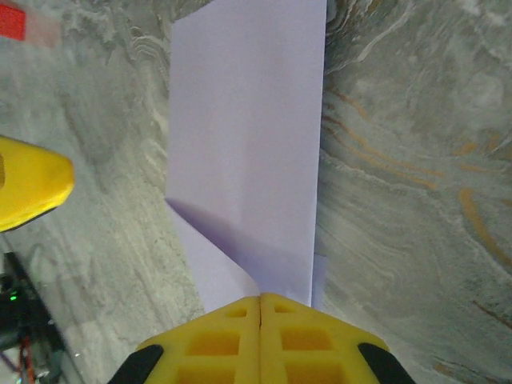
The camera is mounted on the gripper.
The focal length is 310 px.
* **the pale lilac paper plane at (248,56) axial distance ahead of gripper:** 6.9 cm.
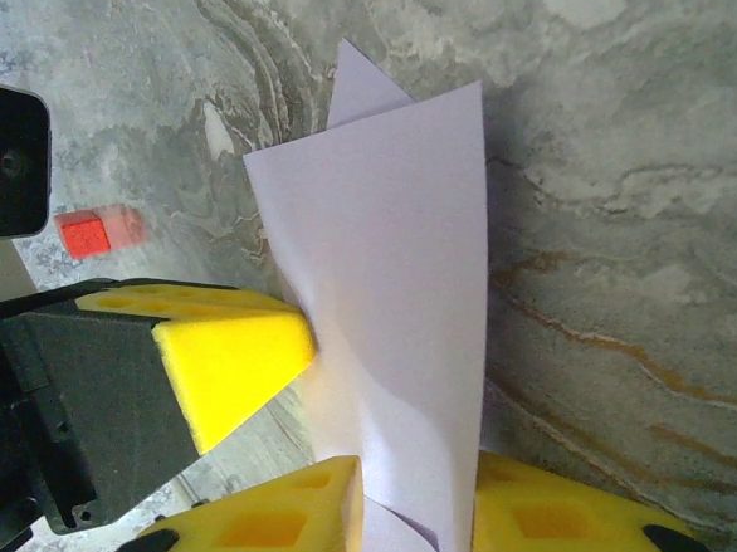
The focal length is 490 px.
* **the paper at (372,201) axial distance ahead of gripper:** 2.4 cm.
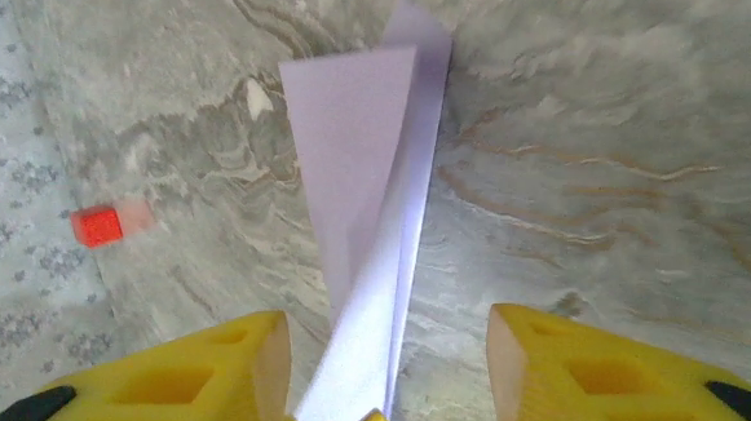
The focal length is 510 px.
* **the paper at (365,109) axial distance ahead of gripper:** 8.5 cm.
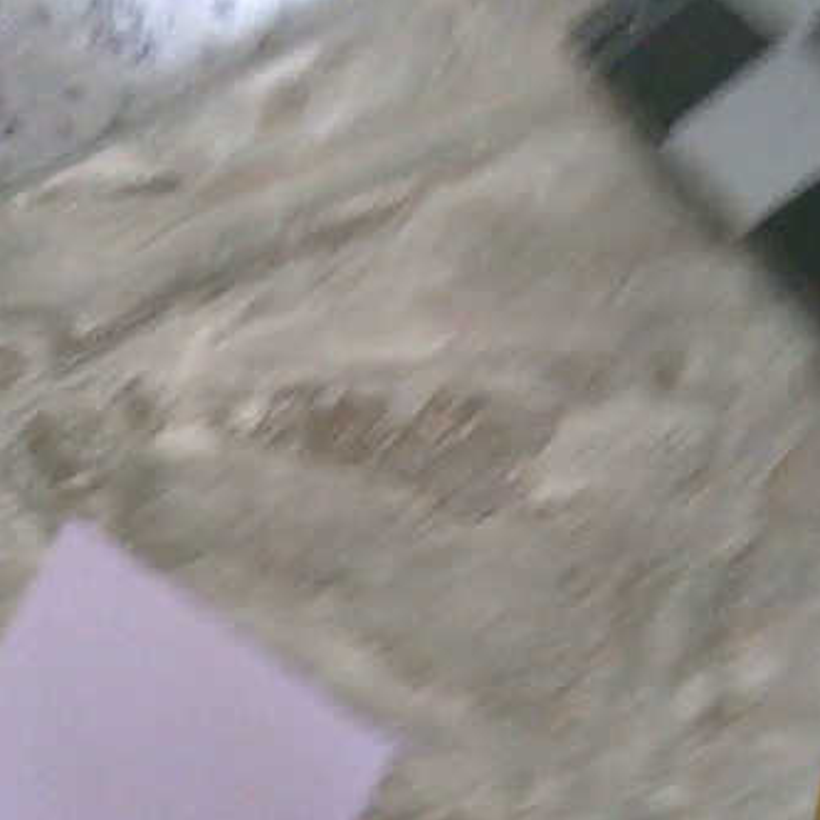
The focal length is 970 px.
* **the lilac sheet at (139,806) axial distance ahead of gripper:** 16.7 cm.
